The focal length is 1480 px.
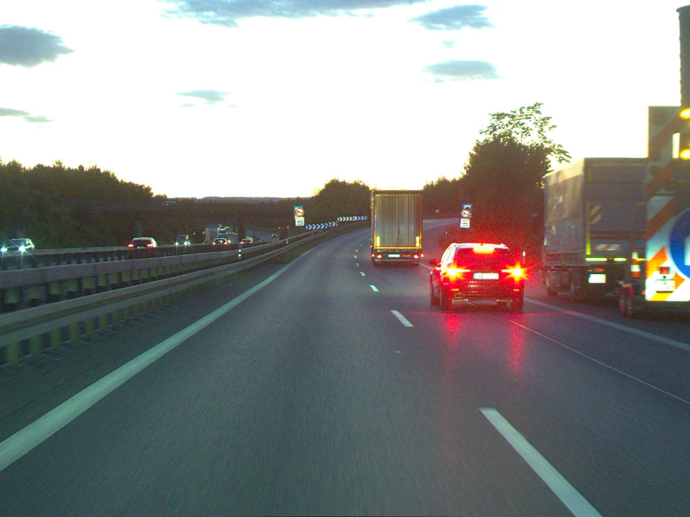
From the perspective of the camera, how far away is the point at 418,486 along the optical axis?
925 cm

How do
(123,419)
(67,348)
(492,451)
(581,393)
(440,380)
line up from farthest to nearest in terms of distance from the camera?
(67,348), (440,380), (581,393), (123,419), (492,451)

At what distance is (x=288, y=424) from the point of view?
1212 centimetres

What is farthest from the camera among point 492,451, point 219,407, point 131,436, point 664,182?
point 664,182

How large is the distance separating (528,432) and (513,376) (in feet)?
15.4

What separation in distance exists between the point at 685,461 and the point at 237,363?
27.1ft

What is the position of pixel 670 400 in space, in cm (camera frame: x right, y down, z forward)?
(310, 134, 1410)

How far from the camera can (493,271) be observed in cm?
2995

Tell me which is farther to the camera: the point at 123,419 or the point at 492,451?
the point at 123,419

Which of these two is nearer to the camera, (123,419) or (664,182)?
(123,419)

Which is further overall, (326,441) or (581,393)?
(581,393)

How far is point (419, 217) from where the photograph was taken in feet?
249

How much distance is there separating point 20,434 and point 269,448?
6.72 feet

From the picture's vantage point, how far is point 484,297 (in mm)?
30151

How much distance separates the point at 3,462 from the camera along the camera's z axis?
10016 millimetres

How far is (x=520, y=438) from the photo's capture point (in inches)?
446

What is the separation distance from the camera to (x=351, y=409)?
1312 cm

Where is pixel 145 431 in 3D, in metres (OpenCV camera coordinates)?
(-1.57, 1.35, 11.65)

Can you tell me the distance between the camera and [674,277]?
89.6 feet

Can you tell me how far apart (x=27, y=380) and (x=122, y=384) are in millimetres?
1205

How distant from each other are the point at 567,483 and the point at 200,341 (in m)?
12.6

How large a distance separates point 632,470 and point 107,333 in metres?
13.6

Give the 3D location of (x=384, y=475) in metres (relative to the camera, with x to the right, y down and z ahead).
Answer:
(0.26, 1.40, 9.57)
